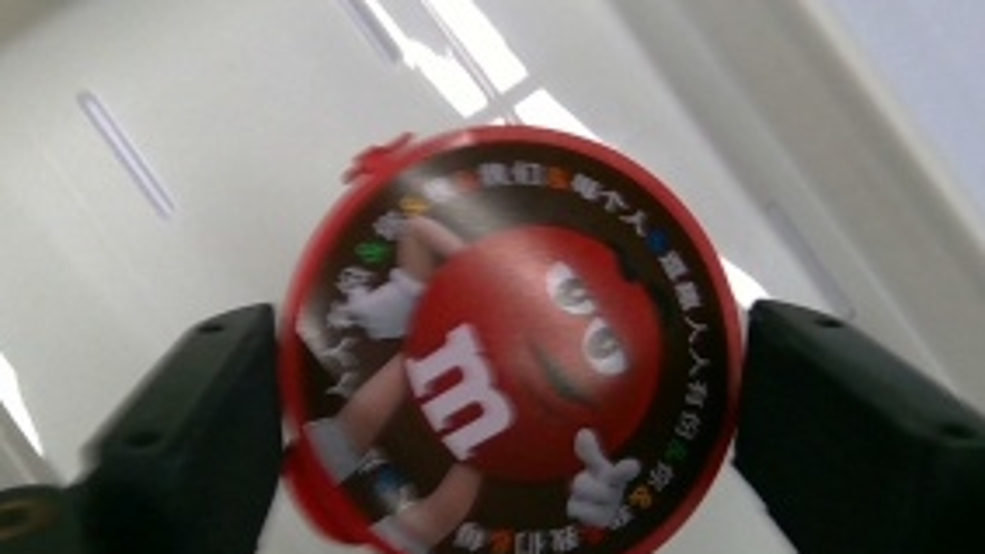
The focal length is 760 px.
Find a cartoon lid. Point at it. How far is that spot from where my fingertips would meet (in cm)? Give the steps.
Where the fingertips would meet: pixel (507, 343), depth ≈ 11.2 cm
Cartoon lid: pixel (509, 385), depth ≈ 9.2 cm
Ahead = object depth − fingertip depth = 9.2 − 11.2 = -2.0 cm
Right of the fingertips ≈ -0.1 cm
Down from the fingertips ≈ 0.4 cm
Total distance = √(ahead² + right² + down²) = √((-2.0)² + (-0.1)² + 0.4²) = 2.0 cm
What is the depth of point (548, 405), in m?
0.092
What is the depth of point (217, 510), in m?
0.076
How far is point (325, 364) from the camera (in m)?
0.093
